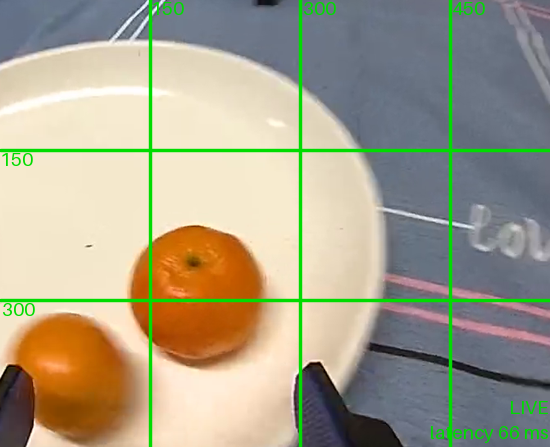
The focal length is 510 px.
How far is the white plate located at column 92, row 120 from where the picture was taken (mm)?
250
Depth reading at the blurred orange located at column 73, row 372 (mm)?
128
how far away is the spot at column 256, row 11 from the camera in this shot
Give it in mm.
380
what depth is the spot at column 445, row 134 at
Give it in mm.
266
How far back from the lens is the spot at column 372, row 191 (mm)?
186
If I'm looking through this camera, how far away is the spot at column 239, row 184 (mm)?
224
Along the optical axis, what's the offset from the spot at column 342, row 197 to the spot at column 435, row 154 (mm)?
59
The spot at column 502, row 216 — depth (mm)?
227
